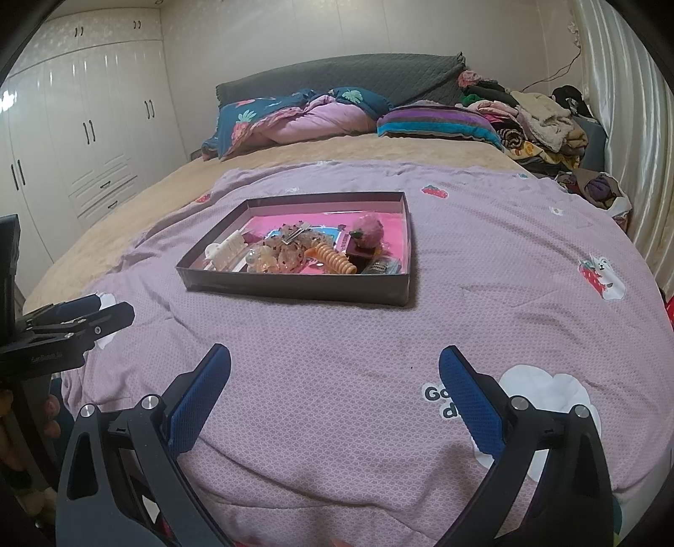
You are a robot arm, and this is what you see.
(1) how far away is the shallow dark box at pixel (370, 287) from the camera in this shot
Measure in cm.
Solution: 25.7 cm
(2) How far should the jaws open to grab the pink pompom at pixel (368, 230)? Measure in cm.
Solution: 3.4 cm
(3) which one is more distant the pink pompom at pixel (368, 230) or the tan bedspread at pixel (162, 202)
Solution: the tan bedspread
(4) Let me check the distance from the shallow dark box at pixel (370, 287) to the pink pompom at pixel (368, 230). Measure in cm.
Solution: 6.5 cm
